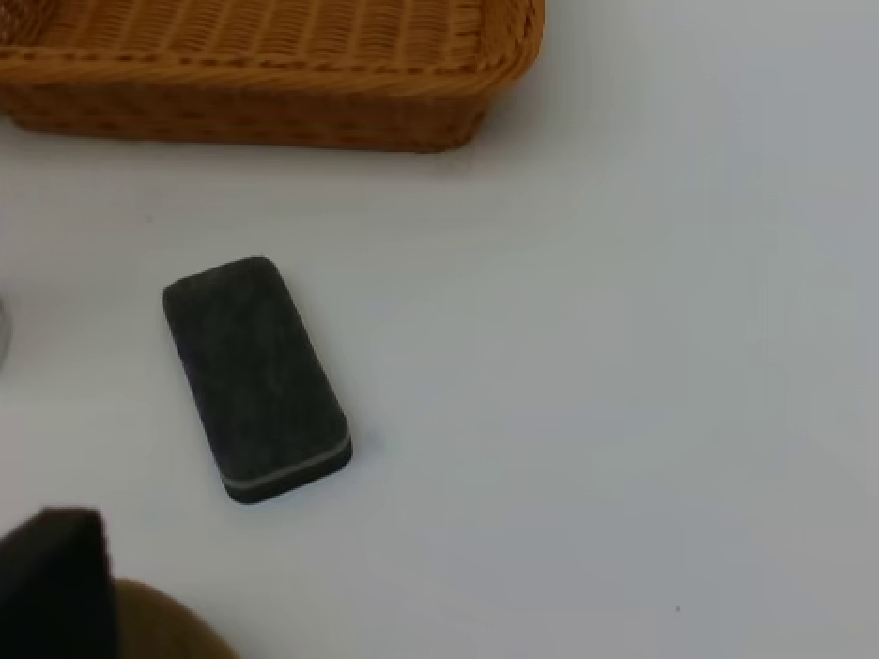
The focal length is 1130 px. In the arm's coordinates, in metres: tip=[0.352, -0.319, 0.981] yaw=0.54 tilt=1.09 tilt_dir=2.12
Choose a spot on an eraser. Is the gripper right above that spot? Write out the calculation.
Eraser: pixel (256, 376)
Spot straight below the gripper: below the picture
Gap right in the picture ≈ -0.104 m
Gap up in the picture ≈ 0.202 m
Picture right, in the arm's axes = (cos(yaw), sin(yaw)) = (cos(0.54), sin(0.54)) = (0.858, 0.514)
Picture up, in the arm's axes = (-sin(yaw), cos(yaw)) = (-0.514, 0.858)
Move = gap right * picture right + gap up * picture up = -0.104 * (0.858, 0.514) + 0.202 * (-0.514, 0.858) = (-0.193, 0.120) m
Target = tip + move = (0.352, -0.319) + (-0.193, 0.120) = (0.159, -0.199) m
Length of the move = sqrt((-0.193)^2 + 0.120^2) = 0.227 m
Lined up (within 0.02 m)? 0.227 >= 0.02, so no
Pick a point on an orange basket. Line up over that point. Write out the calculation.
Orange basket: pixel (241, 107)
Spot straight below the gripper: below the picture
Gap right in the picture ≈ -0.128 m
Gap up in the picture ≈ 0.350 m
Picture right, in the arm's axes = (cos(yaw), sin(yaw)) = (cos(0.54), sin(0.54)) = (0.858, 0.514)
Picture up, in the arm's axes = (-sin(yaw), cos(yaw)) = (-0.514, 0.858)
Move = gap right * picture right + gap up * picture up = -0.128 * (0.858, 0.514) + 0.350 * (-0.514, 0.858) = (-0.290, 0.235) m
Target = tip + move = (0.352, -0.319) + (-0.290, 0.235) = (0.062, -0.084) m
Length of the move = sqrt((-0.290)^2 + 0.235^2) = 0.373 m
Lined up already (within 0.02 m)? 0.373 >= 0.02, so no
